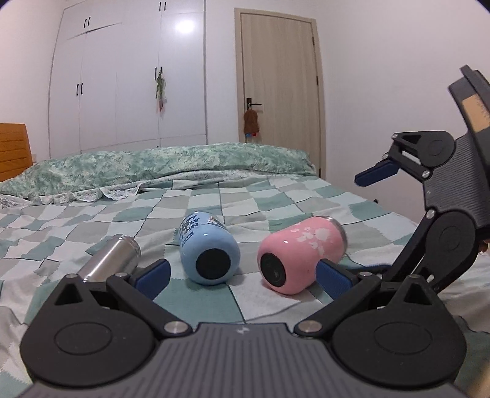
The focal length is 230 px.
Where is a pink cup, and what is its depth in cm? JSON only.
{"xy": [299, 254], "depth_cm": 24.9}
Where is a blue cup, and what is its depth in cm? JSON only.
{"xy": [208, 248], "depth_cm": 27.8}
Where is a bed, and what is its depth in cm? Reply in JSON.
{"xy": [276, 199], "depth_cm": 65.2}
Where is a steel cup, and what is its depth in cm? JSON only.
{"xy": [110, 260], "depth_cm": 25.8}
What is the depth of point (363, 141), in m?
1.743
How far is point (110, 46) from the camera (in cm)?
155.6
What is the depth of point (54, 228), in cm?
47.2
